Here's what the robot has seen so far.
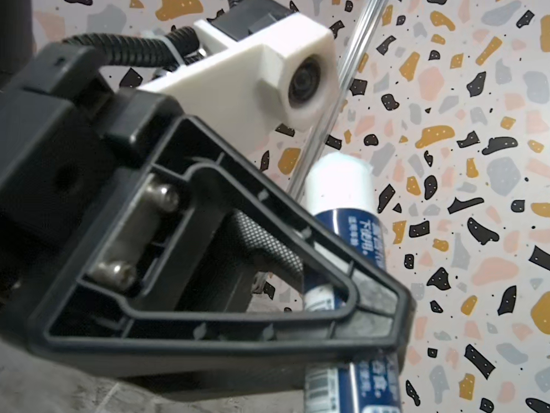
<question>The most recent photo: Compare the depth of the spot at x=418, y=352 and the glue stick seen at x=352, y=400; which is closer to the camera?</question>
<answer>The glue stick seen at x=352, y=400.</answer>
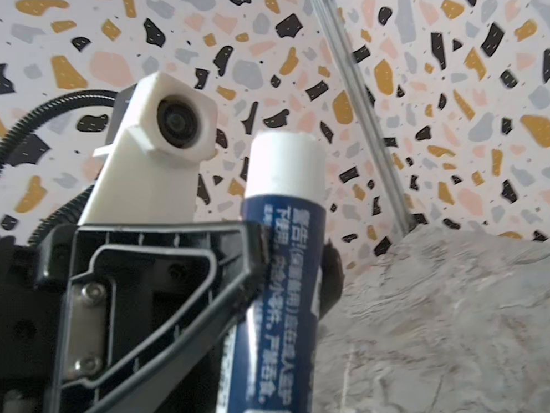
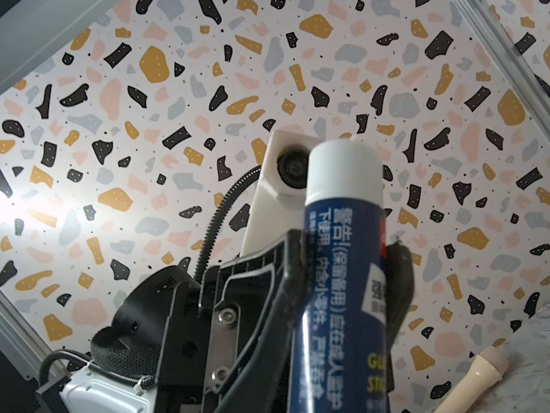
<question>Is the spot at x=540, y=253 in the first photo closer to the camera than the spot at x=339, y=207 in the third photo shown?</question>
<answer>No.</answer>
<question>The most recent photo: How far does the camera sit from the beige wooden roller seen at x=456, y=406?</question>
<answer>Around 54cm.</answer>
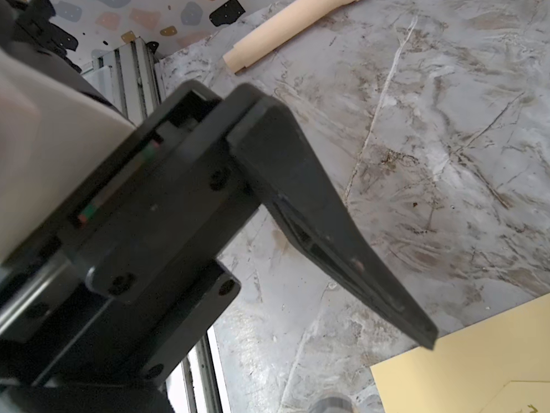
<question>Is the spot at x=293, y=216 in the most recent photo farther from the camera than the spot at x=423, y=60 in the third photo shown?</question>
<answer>No.</answer>
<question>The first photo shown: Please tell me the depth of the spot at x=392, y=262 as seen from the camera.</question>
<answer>Around 71cm.</answer>
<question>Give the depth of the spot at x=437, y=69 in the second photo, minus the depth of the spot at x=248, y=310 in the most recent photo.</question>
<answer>25cm.</answer>
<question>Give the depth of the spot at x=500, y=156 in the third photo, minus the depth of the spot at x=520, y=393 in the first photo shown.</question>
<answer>21cm.</answer>
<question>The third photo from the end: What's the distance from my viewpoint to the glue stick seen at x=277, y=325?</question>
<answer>Around 9cm.</answer>
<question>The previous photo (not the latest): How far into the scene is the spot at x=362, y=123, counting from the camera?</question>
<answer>Around 75cm.</answer>
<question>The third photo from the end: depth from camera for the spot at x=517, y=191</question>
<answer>Around 61cm.</answer>
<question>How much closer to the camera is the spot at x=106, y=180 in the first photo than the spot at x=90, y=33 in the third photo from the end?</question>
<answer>59cm.</answer>
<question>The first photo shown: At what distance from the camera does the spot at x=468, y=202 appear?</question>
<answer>Around 62cm.</answer>
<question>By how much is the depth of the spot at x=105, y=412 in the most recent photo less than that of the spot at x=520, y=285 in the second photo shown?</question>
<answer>40cm.</answer>
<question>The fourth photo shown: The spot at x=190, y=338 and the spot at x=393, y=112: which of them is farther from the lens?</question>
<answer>The spot at x=393, y=112.</answer>
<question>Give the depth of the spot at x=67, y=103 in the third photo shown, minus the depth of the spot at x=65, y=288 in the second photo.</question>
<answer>68cm.</answer>
